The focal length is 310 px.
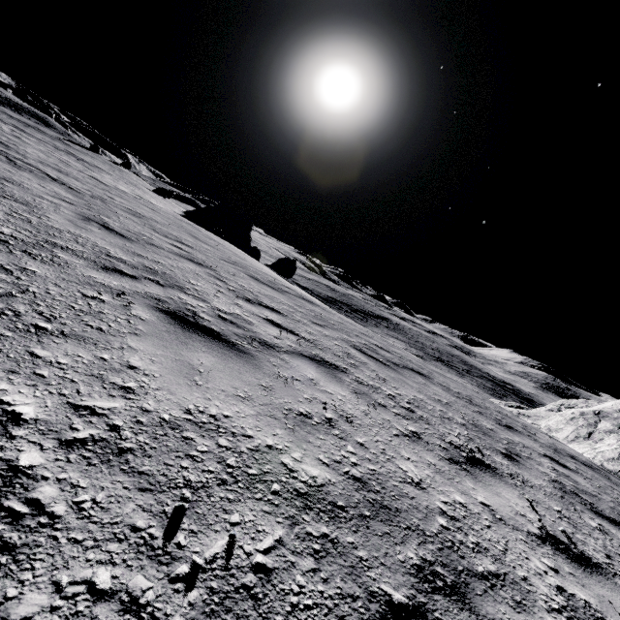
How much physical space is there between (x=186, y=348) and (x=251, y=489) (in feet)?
4.95

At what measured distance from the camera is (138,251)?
5.26m

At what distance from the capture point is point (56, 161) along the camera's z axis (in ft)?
45.3

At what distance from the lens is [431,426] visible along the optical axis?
4.02 meters

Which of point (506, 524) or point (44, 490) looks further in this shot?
point (506, 524)

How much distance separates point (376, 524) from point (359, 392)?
213 cm

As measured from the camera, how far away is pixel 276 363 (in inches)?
134

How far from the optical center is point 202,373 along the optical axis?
2.45m

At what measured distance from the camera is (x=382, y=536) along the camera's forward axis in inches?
67.3

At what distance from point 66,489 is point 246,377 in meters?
1.62

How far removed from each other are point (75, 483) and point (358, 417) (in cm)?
241

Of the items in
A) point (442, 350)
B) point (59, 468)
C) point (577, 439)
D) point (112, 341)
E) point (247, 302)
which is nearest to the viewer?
point (59, 468)

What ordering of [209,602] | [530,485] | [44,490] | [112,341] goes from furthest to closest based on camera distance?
[530,485], [112,341], [44,490], [209,602]

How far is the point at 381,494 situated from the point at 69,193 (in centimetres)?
923

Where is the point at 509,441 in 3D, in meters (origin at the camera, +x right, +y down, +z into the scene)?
(3.51, 2.31, 5.46)

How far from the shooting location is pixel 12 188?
5238 mm

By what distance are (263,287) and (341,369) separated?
14.7ft

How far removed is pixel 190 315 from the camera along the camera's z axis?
3.55 m

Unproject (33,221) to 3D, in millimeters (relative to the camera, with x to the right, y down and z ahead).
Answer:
(-3652, -1171, 4094)

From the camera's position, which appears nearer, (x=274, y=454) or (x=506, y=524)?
(x=274, y=454)

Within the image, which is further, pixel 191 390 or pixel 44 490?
pixel 191 390

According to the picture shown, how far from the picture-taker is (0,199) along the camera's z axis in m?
4.34

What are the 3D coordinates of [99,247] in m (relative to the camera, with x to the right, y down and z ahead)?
(-2.98, -0.88, 4.39)
